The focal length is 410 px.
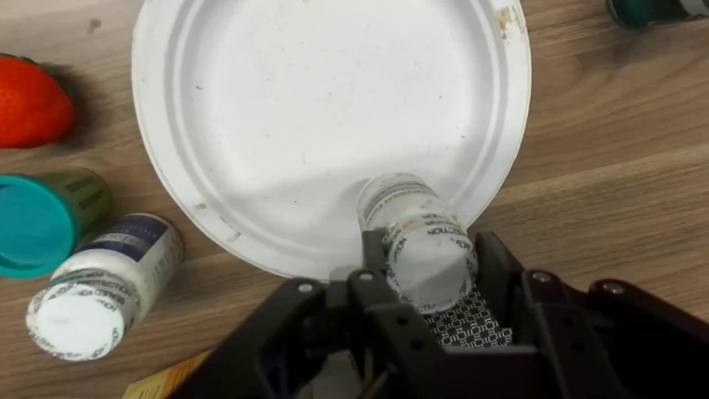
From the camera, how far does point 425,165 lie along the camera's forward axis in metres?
0.261

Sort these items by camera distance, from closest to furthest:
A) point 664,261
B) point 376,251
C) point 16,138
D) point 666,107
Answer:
point 376,251
point 16,138
point 666,107
point 664,261

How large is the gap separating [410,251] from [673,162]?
24.0 centimetres

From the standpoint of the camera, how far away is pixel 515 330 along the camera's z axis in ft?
0.427

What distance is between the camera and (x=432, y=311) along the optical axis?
165 mm

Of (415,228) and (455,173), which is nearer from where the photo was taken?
(415,228)

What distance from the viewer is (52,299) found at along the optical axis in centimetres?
17.4

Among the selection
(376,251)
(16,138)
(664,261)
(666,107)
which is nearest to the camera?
(376,251)

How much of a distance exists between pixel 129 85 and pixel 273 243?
12.1 centimetres

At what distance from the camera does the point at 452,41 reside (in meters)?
0.238

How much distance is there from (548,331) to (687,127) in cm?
26.9

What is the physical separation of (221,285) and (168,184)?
0.263 feet

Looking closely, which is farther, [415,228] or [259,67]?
[259,67]

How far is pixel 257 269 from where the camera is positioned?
0.272 meters

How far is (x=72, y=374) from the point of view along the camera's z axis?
0.280 metres

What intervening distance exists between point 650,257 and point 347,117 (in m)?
0.251

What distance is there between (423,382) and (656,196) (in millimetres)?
296

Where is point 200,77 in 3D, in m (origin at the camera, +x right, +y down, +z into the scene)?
(-0.087, -0.069, 0.226)

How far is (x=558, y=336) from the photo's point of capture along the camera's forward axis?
9.2 centimetres

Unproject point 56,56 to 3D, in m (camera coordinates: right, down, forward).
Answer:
(-0.162, -0.079, 0.220)

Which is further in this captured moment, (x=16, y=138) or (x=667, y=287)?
(x=667, y=287)

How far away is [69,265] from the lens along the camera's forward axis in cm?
19.0

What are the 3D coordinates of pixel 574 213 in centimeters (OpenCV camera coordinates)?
(15.3, 0.8, 28.6)
